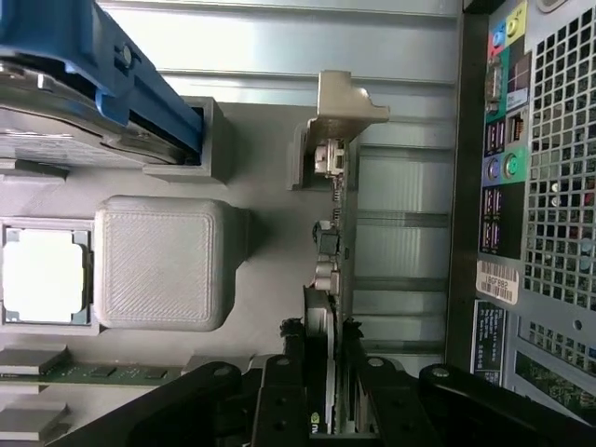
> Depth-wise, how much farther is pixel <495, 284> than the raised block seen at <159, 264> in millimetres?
~113 millimetres
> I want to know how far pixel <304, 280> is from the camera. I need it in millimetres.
~218 millimetres
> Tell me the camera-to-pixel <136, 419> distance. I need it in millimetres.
~79 millimetres
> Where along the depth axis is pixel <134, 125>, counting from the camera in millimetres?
~110 millimetres
